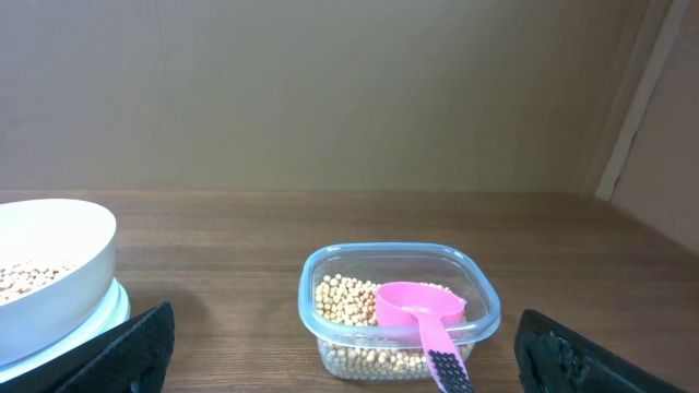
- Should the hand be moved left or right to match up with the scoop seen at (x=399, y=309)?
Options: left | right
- right
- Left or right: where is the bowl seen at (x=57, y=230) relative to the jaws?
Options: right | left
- left
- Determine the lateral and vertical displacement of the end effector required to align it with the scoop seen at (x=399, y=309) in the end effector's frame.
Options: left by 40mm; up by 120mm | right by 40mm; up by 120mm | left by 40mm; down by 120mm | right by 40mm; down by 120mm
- right by 40mm; down by 120mm
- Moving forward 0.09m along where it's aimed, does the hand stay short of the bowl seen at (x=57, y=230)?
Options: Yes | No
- Yes
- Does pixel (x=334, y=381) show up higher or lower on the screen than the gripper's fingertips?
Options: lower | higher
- lower
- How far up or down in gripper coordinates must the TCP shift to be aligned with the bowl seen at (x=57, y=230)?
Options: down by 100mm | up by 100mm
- down by 100mm
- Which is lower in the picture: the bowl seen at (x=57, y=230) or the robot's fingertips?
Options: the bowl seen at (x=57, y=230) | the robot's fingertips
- the robot's fingertips
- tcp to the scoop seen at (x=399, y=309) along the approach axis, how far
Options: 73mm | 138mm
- 138mm
